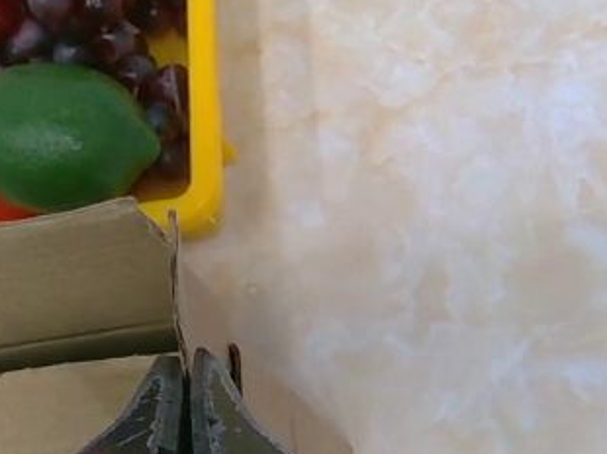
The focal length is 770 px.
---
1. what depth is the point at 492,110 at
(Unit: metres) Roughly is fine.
0.38 meters
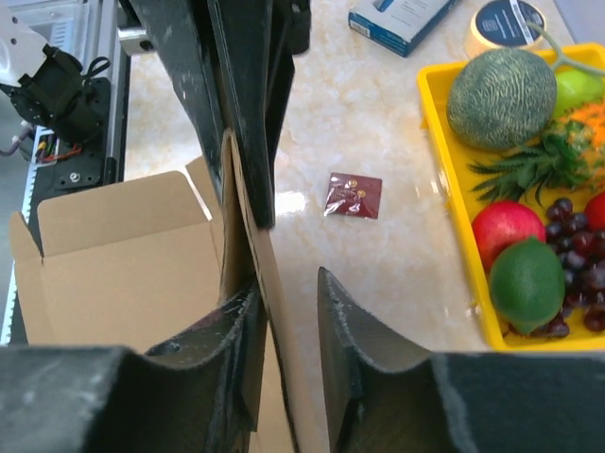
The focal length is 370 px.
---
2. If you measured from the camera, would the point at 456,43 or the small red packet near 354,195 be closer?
The small red packet near 354,195
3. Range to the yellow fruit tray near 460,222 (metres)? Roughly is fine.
0.41 meters
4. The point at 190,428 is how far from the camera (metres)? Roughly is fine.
0.05 meters
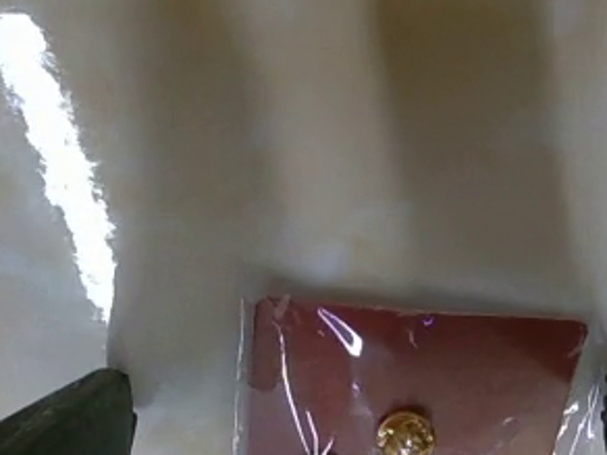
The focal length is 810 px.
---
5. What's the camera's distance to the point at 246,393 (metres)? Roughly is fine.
0.15 meters
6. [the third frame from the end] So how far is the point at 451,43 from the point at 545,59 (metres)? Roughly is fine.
0.04 meters
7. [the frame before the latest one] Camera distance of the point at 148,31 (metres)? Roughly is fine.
0.10 meters
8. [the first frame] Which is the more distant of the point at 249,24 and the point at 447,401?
The point at 249,24
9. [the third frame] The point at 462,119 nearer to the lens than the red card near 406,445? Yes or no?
Yes
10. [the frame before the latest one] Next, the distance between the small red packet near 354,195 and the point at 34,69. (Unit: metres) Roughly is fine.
0.41 meters
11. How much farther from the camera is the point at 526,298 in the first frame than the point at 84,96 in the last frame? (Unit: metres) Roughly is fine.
0.22 meters
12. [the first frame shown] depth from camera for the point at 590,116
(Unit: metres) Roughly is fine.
0.37 meters
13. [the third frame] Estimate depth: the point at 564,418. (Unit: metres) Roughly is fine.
0.15 meters
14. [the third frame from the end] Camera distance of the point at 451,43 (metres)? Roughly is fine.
0.40 meters
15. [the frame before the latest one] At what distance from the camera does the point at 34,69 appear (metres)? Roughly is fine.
0.43 meters
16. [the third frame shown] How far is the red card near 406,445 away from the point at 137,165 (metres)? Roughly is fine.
0.07 meters
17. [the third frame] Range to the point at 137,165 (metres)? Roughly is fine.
0.13 meters
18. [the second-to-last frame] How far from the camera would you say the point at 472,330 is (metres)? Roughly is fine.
0.43 meters
